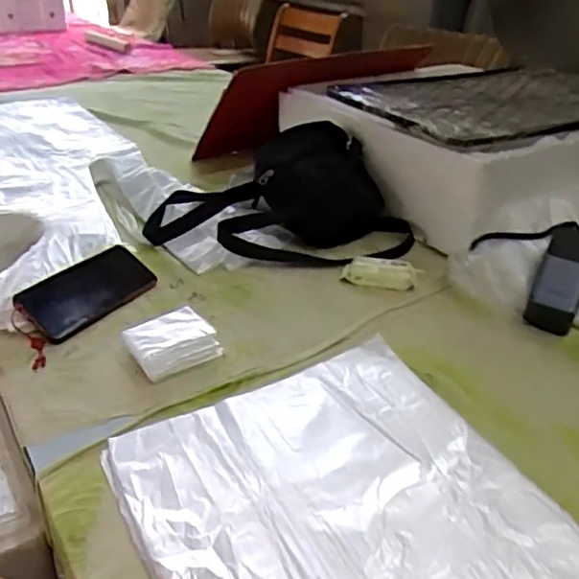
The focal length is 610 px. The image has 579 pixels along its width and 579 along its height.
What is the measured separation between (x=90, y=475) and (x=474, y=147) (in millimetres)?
596

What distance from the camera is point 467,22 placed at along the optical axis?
2.43 m

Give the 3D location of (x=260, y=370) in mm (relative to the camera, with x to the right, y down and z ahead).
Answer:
(-31, 86, 648)

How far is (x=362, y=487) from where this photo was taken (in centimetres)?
50.8

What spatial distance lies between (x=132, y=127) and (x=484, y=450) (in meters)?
1.13

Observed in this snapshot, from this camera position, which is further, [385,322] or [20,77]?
[20,77]

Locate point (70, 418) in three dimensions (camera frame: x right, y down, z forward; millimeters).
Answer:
(-209, 123, 583)

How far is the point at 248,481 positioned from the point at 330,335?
22.8 cm

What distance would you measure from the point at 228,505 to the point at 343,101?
671mm

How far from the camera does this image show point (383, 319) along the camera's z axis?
2.362ft

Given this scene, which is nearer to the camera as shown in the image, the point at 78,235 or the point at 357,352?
the point at 357,352

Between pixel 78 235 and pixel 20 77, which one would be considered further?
pixel 20 77

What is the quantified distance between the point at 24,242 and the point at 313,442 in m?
0.50

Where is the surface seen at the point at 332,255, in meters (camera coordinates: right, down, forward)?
(0.062, -0.050, 0.889)

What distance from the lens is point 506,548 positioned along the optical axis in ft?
1.52

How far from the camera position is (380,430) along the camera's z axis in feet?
1.87

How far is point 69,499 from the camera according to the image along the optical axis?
0.51 m

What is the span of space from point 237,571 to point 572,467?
0.991ft

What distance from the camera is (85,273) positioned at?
77.4 cm

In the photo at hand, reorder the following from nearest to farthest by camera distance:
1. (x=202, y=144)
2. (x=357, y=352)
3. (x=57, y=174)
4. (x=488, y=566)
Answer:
(x=488, y=566)
(x=357, y=352)
(x=57, y=174)
(x=202, y=144)

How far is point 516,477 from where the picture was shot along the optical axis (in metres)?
0.52

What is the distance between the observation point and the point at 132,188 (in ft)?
3.46

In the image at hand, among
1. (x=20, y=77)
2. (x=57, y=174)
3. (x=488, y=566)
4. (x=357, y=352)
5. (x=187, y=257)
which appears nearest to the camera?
(x=488, y=566)
